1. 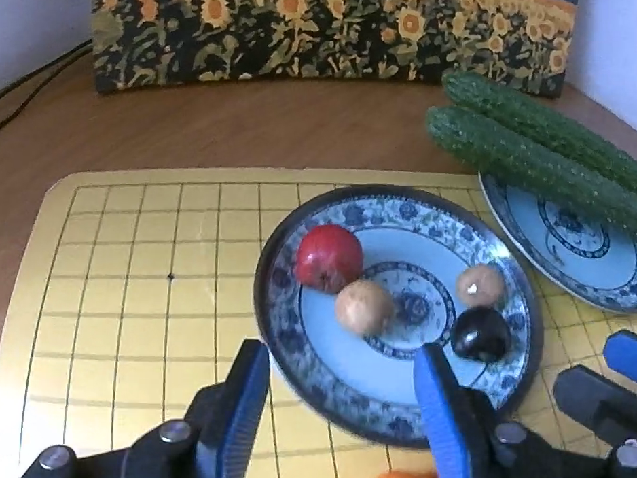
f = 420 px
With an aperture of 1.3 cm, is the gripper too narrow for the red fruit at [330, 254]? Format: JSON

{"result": true}

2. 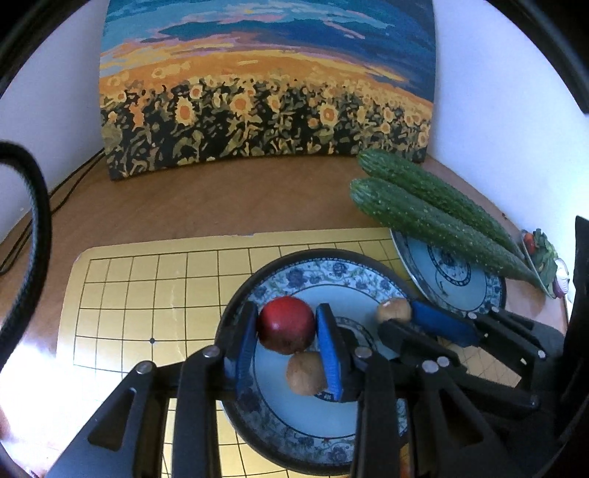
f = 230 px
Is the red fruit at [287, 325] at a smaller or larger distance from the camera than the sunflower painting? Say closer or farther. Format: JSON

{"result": "closer"}

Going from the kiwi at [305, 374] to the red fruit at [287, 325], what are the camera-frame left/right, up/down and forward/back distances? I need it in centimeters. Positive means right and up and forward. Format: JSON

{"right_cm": -0.9, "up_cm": 2.3, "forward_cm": 0.8}

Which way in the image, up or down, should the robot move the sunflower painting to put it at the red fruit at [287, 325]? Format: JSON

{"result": "down"}

